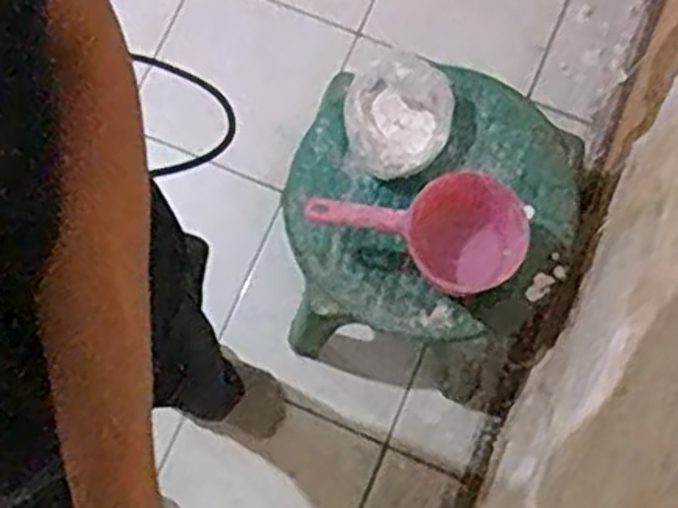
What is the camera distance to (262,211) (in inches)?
56.43

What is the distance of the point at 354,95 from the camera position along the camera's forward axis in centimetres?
120.0

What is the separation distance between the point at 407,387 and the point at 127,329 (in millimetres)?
989

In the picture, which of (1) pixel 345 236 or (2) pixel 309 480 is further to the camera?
(2) pixel 309 480

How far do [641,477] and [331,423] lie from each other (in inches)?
30.87

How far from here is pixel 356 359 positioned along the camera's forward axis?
4.567 ft

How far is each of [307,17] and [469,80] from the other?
1.422 ft

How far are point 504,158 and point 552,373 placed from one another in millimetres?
286

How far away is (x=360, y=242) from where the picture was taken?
1.189 meters

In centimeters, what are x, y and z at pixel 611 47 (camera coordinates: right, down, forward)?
(44.6, -33.8, 147.5)

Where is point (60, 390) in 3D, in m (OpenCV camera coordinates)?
(-0.132, 0.065, 0.427)

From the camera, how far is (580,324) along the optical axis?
1148mm

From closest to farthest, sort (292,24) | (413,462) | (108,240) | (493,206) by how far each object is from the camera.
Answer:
(108,240) < (493,206) < (413,462) < (292,24)

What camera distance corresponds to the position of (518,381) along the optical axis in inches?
52.64

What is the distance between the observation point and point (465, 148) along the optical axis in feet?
3.972

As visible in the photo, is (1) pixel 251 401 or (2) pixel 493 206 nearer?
(2) pixel 493 206

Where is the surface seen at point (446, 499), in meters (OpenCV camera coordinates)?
(0.159, 0.364, 1.354)

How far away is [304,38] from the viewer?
1.542 meters

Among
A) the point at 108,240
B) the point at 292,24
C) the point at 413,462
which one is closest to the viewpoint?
the point at 108,240

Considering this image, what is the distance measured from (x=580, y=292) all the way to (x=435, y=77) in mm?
333

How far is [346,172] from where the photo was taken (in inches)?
46.22

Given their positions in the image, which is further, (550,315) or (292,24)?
(292,24)

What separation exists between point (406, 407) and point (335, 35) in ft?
2.077
